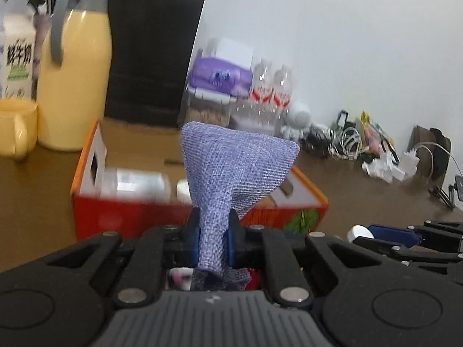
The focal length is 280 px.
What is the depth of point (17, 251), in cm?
23.1
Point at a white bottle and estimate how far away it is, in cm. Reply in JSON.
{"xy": [262, 88], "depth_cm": 73.9}
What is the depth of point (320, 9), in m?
0.72
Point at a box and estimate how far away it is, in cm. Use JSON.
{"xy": [16, 34], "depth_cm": 41.6}
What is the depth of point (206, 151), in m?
0.15
